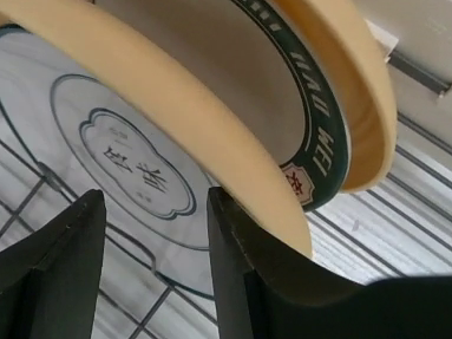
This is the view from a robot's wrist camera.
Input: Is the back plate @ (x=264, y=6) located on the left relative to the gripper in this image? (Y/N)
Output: N.
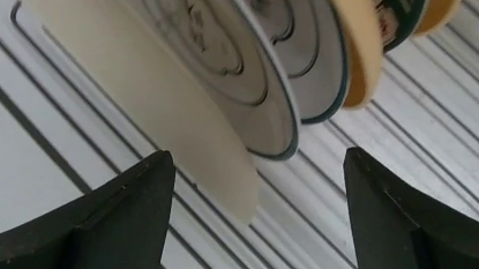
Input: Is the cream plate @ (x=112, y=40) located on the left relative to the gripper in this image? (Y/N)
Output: Y.
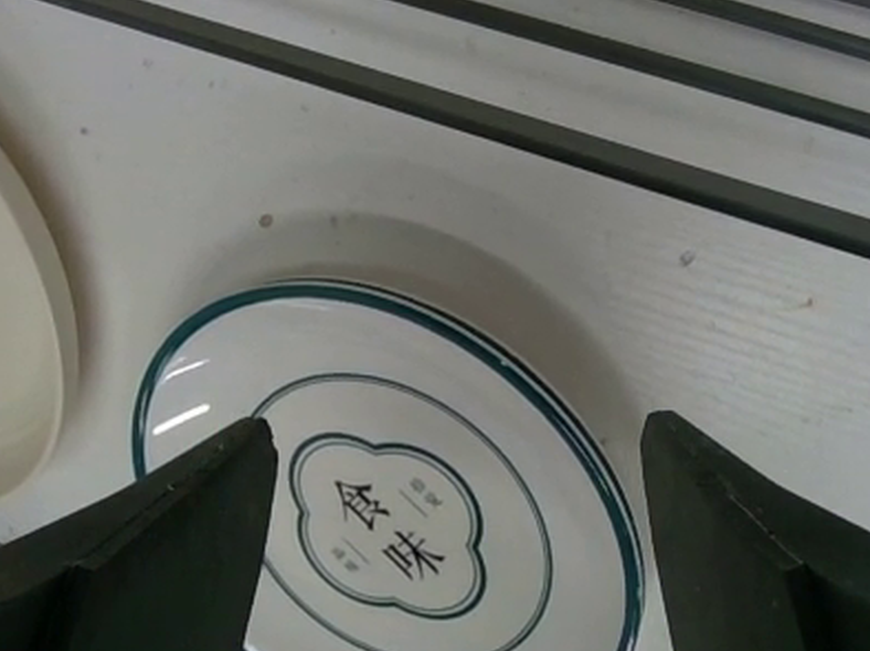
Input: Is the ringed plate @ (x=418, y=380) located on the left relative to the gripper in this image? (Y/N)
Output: Y.
